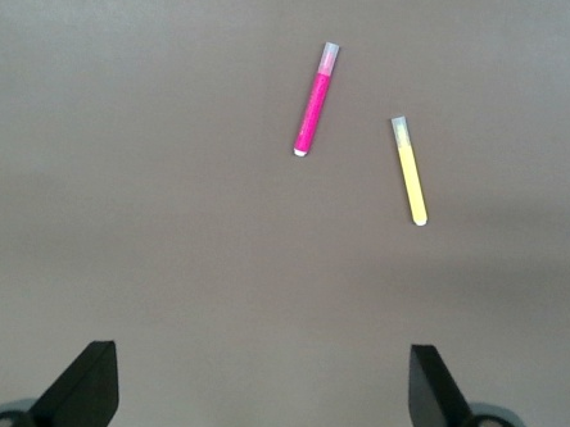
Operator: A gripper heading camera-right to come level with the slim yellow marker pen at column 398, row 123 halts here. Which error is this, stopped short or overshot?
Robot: stopped short
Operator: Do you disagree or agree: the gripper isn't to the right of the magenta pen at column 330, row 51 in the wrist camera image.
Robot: agree
